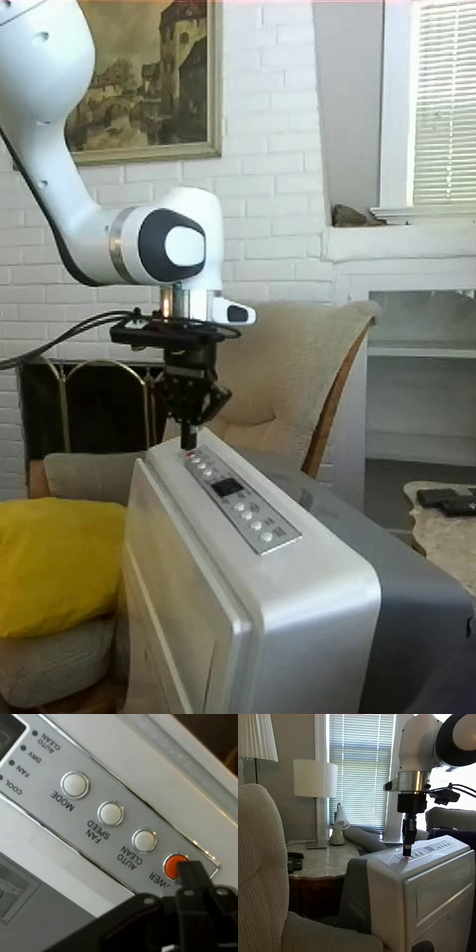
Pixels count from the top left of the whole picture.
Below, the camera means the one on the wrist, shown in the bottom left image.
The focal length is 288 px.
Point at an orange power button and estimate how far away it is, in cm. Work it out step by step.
Location: (172, 867)
Endpoints: (166, 876), (180, 853)
Size in the image = sqrt((180 - 166)**2 + (876 - 853)**2) = 27 px
Physical size ~ 1.6 cm
Depth = focal length * physical size / size in the image = 288 * 1.6 / 27 = 17.1 cm
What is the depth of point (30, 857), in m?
0.165
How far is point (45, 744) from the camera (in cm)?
15.4
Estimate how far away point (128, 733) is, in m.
0.161
